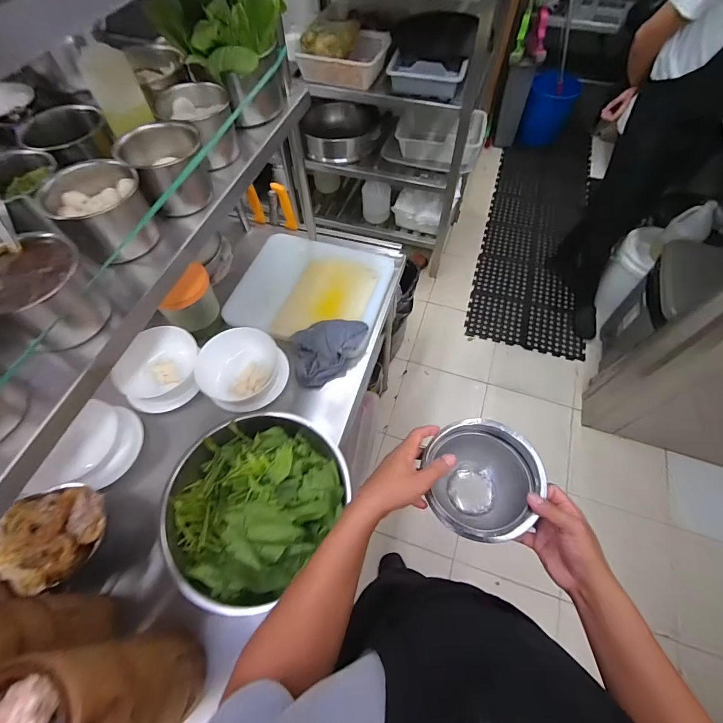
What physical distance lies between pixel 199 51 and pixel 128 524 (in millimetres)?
909

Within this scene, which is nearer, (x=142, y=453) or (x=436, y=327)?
(x=142, y=453)

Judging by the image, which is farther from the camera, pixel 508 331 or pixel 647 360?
pixel 508 331

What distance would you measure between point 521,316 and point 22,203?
7.131 ft

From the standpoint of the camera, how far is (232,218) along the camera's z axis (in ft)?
3.848

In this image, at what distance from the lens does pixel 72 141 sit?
0.582 metres

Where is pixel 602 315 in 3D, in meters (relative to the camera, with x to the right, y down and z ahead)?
(1.326, -0.251, 2.039)

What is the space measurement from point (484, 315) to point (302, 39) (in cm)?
153.7

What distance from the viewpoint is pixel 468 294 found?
2.221 metres

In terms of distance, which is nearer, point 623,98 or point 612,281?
point 623,98

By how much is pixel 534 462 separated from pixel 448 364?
5.106 feet

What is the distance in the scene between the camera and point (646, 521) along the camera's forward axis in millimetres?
1575

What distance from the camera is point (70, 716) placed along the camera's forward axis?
358mm

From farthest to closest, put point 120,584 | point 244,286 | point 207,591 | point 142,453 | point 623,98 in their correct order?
point 623,98 → point 244,286 → point 142,453 → point 120,584 → point 207,591

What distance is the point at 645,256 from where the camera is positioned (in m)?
1.829

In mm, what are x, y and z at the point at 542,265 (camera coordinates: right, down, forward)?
(1169, -618, 2396)

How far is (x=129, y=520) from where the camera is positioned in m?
0.788

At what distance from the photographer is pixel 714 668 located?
139.2 cm

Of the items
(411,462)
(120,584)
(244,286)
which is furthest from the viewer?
(244,286)

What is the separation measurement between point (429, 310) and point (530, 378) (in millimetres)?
663

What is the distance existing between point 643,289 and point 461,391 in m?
0.937

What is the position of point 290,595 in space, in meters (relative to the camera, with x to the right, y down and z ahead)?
(-0.085, 0.281, 0.445)

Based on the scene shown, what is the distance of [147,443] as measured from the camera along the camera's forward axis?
845 millimetres
